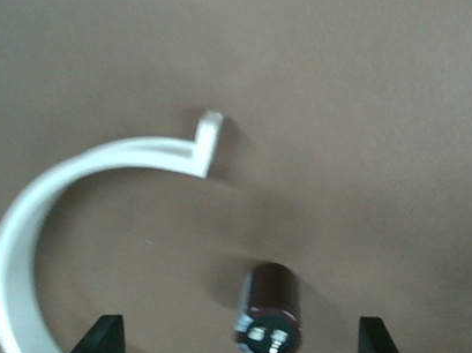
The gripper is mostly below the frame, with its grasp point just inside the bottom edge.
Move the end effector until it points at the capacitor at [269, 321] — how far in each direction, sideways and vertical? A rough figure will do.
1 centimeter right, 0 centimeters up
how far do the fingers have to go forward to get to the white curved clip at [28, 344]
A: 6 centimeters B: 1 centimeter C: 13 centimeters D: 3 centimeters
A
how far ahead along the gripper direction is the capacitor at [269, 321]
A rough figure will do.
2 centimeters
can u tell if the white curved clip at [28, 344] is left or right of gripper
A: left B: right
A
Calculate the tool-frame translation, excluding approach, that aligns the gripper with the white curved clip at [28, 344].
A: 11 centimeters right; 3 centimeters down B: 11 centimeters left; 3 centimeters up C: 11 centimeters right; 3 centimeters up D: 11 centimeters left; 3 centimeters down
D
